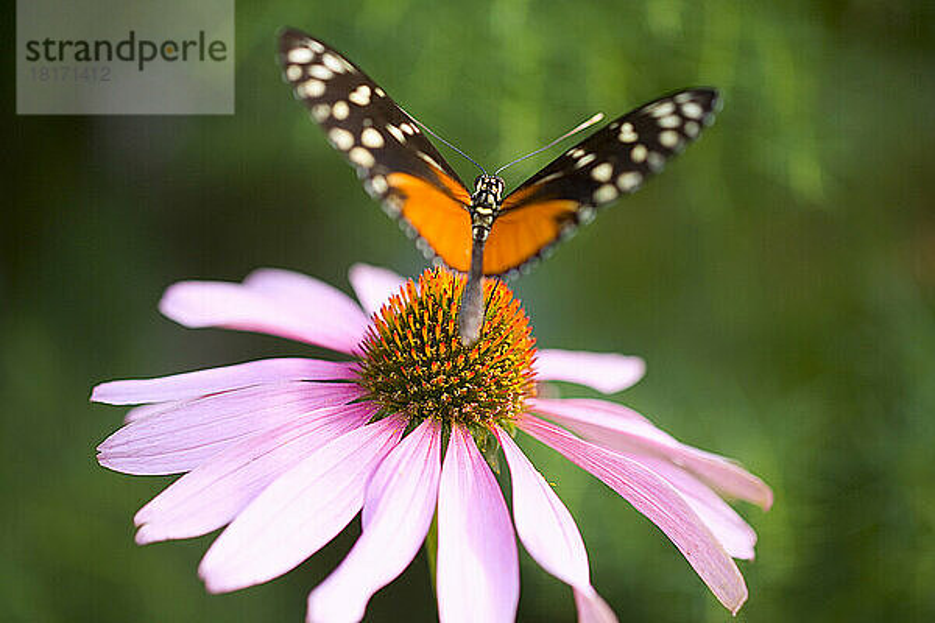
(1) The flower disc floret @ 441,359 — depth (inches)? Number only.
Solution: 9.5
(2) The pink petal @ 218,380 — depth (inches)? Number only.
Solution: 9.3
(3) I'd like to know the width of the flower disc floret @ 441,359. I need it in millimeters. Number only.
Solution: 31
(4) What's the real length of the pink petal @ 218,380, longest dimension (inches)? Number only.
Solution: 1.8
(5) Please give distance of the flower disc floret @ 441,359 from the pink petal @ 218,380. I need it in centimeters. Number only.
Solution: 3.9
